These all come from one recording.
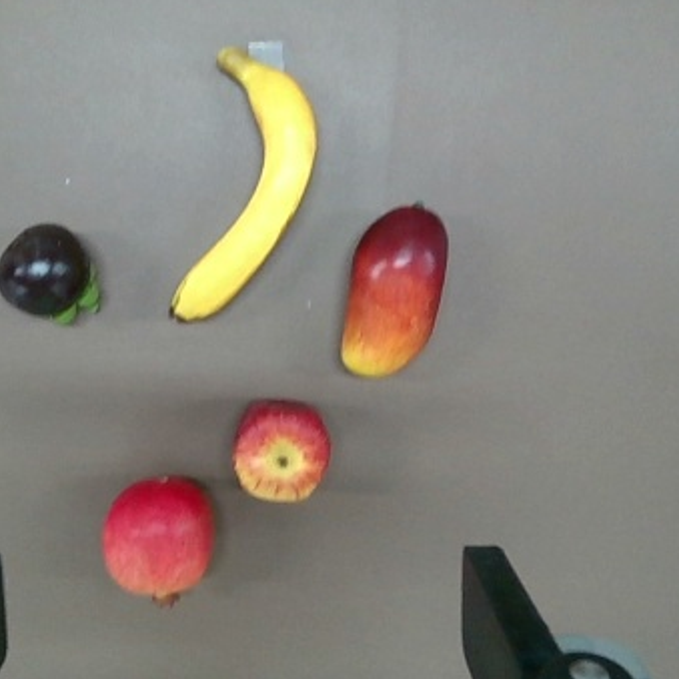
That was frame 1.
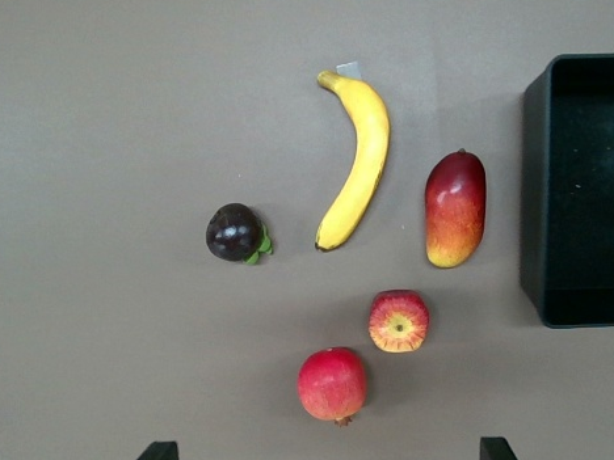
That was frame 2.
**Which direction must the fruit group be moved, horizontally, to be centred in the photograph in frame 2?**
left

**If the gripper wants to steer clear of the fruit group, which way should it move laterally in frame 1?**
right

